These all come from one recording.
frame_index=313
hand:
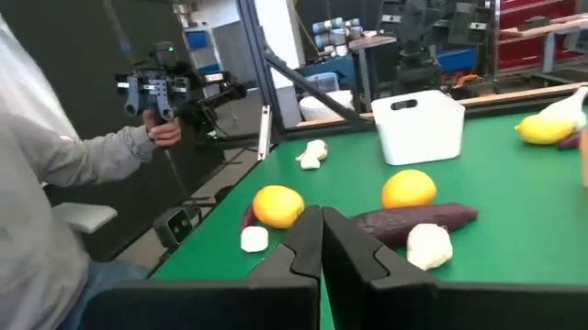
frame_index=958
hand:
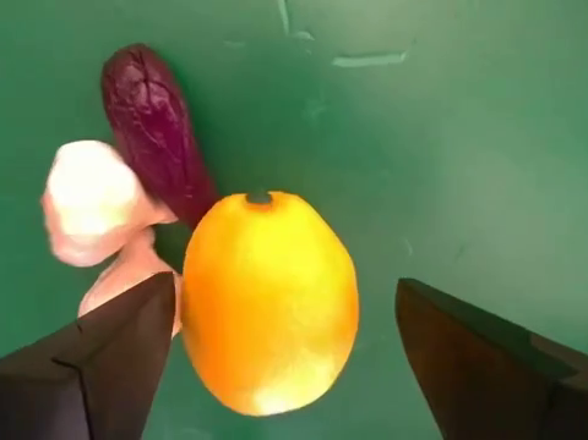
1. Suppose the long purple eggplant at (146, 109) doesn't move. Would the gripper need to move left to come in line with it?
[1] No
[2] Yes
[2] Yes
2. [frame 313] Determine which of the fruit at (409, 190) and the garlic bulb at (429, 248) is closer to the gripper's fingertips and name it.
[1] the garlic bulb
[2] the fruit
[1] the garlic bulb
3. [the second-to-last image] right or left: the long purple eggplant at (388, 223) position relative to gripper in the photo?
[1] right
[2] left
[1] right
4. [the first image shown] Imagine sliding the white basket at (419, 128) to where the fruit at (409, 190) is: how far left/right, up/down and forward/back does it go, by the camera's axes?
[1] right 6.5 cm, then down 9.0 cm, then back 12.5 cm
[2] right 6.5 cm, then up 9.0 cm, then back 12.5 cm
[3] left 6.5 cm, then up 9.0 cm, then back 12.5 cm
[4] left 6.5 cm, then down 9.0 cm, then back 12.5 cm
[4] left 6.5 cm, then down 9.0 cm, then back 12.5 cm
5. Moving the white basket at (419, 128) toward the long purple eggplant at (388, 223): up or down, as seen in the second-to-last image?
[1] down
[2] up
[1] down
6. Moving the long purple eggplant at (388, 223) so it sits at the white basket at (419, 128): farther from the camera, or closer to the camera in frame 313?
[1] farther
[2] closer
[1] farther
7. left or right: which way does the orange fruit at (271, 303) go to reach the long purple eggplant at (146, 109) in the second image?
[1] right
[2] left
[2] left
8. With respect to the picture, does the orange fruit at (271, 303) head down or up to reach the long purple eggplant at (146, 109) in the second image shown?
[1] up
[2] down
[1] up
